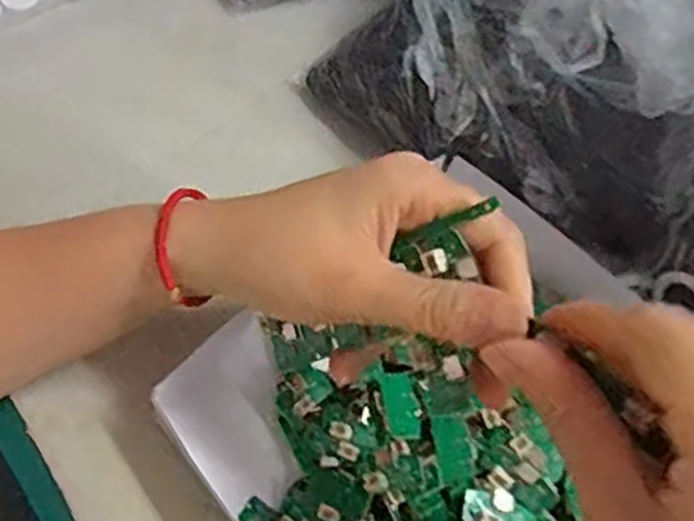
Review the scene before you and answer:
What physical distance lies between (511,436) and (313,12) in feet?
0.987

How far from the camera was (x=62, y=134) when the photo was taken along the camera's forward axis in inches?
17.16

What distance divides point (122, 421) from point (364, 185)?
0.604ft

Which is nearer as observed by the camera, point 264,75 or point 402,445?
point 402,445

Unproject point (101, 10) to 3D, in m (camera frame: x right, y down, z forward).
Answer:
(-0.166, -0.171, 0.485)

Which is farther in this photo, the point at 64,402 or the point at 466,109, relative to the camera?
the point at 466,109

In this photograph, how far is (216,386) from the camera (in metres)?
0.379

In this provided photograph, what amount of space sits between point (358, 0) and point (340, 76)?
9.3 cm

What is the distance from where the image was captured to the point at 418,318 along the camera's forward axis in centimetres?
27.5

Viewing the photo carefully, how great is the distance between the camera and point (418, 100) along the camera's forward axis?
0.432 metres

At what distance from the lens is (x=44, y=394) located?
0.374 m

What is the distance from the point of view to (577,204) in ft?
1.427

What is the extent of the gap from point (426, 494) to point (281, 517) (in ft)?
0.213

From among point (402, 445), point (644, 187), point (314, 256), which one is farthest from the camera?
point (644, 187)

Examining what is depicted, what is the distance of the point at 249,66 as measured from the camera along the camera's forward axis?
0.490 meters

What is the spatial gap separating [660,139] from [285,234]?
219 millimetres

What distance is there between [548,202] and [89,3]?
1.046 feet

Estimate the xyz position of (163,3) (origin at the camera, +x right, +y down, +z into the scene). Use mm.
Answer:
(-126, -179, 500)

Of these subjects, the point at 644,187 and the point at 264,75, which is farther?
the point at 264,75

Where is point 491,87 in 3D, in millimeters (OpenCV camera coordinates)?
(78, -98, 445)

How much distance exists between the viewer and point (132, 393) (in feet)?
1.257

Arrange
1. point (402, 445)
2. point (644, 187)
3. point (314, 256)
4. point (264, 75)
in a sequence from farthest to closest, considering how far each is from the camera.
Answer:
point (264, 75)
point (644, 187)
point (402, 445)
point (314, 256)

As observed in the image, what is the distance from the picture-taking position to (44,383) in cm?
37.6
